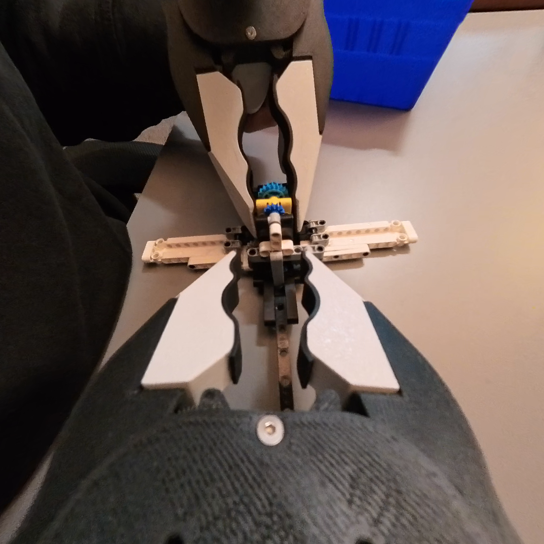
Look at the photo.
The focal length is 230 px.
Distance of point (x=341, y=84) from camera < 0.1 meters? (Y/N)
N.
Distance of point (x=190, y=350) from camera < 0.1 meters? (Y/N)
Y.
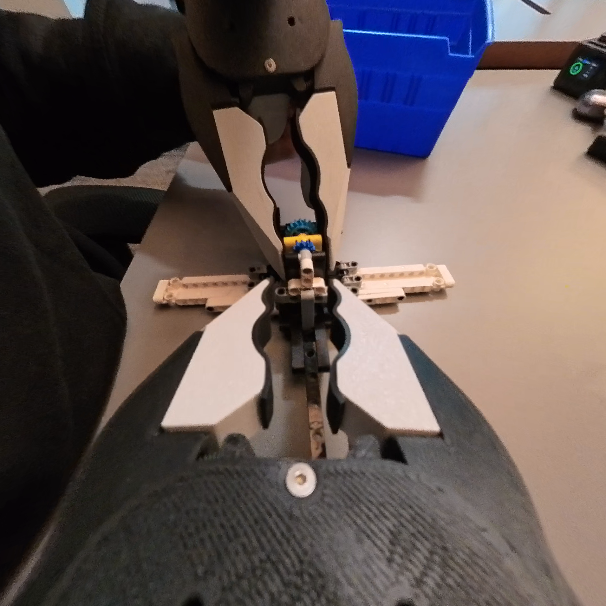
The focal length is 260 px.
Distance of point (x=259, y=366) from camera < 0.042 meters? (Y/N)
N.
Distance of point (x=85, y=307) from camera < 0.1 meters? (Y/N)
N.
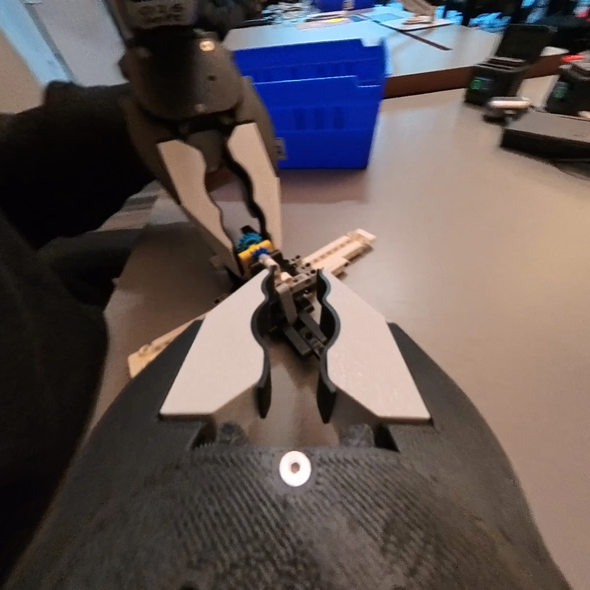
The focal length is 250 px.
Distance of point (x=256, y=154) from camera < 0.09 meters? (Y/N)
N.
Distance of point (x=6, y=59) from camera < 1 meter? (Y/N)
N.
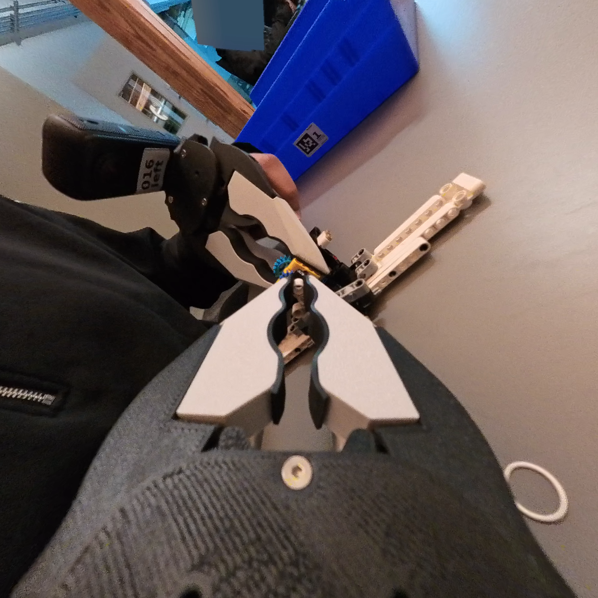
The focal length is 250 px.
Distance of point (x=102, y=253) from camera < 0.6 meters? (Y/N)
Y.
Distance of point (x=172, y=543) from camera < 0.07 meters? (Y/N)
Y.
